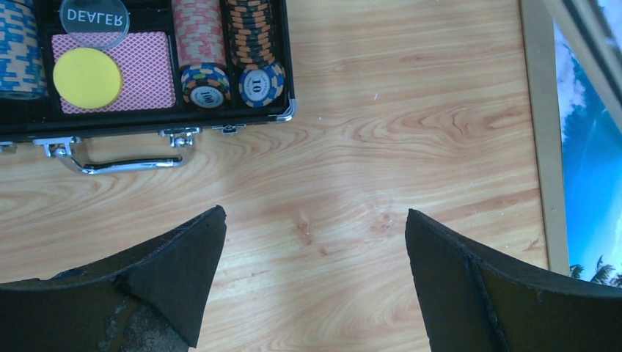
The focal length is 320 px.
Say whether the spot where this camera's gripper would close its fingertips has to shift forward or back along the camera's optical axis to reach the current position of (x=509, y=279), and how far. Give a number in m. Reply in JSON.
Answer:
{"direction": "back", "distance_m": 0.076}

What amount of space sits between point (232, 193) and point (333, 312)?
169mm

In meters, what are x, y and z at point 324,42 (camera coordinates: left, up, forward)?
(-0.008, 0.138, 0.321)

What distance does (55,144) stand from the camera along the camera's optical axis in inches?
10.12

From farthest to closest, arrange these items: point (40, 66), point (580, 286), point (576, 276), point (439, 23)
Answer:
1. point (576, 276)
2. point (439, 23)
3. point (40, 66)
4. point (580, 286)

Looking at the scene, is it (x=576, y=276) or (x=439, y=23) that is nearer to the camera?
(x=439, y=23)

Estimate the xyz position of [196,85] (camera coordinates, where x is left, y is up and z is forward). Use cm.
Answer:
(10.1, 7.9, 26.5)

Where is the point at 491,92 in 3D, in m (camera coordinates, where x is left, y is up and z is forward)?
(-0.200, 0.099, 0.359)

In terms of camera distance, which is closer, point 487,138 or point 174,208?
point 174,208

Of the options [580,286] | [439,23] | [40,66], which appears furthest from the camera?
[439,23]

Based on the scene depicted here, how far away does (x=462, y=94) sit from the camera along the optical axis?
0.35 meters

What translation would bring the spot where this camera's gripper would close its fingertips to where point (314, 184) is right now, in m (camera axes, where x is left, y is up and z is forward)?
(0.001, 0.012, 0.181)

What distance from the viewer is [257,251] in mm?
325

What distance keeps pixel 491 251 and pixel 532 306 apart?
3.5 centimetres

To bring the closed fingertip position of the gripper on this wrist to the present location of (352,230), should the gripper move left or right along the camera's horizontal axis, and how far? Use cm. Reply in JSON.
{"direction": "right", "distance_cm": 4.0}

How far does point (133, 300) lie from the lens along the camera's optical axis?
0.245 feet

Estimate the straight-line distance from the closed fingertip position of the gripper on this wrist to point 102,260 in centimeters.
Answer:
8.5

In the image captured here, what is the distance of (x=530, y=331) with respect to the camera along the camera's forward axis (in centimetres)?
6.3

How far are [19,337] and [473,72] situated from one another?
0.40 metres

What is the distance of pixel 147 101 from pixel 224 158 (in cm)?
8.3

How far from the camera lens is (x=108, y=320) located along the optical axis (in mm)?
66

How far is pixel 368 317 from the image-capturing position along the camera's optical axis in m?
0.35

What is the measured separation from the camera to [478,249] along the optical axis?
0.10 m

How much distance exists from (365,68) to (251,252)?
224mm

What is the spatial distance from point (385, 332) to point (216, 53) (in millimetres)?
336

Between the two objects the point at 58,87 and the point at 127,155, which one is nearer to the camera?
the point at 58,87

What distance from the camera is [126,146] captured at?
0.29 meters
